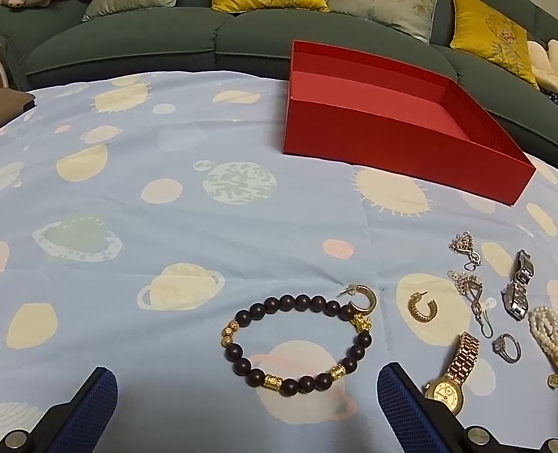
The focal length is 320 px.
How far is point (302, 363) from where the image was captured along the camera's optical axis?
5.56 inches

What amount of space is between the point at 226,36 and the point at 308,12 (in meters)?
0.353

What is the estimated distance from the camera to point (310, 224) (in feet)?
0.680

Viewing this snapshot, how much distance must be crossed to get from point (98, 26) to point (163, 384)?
3.895 feet

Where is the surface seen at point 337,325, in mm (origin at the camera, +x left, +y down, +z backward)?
(-31, 49, -158)

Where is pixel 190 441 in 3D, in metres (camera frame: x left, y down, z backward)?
(0.036, 0.088, -0.108)

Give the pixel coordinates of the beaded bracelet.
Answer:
(297, 342)

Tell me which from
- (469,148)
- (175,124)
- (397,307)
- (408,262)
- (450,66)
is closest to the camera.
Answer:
(397,307)

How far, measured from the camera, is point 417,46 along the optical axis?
85.8cm

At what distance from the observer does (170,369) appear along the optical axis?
0.428ft

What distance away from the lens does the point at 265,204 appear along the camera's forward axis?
8.54 inches

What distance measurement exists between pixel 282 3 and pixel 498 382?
1.237 metres

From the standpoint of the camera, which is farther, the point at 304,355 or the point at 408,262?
the point at 408,262

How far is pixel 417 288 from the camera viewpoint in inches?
7.12

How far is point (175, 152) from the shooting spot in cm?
25.5

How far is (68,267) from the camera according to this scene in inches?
6.42

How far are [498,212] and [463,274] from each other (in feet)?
0.370

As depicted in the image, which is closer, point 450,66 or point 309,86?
point 309,86
